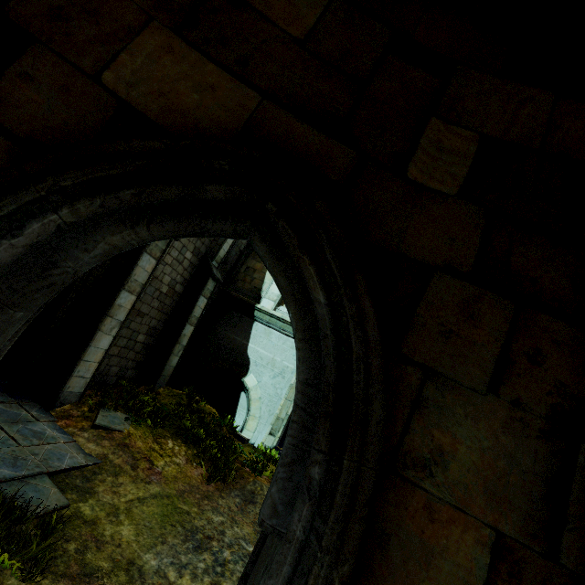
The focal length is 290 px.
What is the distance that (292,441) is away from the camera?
1.19 metres

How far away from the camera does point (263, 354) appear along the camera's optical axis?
474 inches

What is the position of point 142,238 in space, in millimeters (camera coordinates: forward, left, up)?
(1314, 676, 244)

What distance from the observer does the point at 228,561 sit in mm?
5062

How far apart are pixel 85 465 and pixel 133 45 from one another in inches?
273

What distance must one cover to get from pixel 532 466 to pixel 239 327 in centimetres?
1211

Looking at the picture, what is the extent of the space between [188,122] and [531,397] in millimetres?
1736

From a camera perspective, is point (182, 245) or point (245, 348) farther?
point (245, 348)

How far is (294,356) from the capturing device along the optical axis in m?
11.8

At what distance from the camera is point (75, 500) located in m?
4.79

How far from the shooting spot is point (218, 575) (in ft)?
15.4

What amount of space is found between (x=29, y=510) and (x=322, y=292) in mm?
5669

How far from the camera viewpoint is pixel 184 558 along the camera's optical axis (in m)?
4.75

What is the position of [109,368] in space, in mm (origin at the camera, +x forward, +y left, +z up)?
(8922, 5590, -2328)

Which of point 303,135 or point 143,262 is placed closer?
point 303,135

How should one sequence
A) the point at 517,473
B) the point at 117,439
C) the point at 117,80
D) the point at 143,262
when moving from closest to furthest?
1. the point at 517,473
2. the point at 117,80
3. the point at 117,439
4. the point at 143,262

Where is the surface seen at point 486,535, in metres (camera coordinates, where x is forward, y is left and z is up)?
(0.96, -0.63, -0.79)

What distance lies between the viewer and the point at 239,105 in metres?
1.33

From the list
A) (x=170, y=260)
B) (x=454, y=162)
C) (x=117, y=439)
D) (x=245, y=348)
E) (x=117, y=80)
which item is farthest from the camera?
(x=245, y=348)

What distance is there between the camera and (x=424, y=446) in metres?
1.05

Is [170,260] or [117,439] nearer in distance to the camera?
[117,439]

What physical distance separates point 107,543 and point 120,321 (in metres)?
4.91

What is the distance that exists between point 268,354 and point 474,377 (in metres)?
11.3
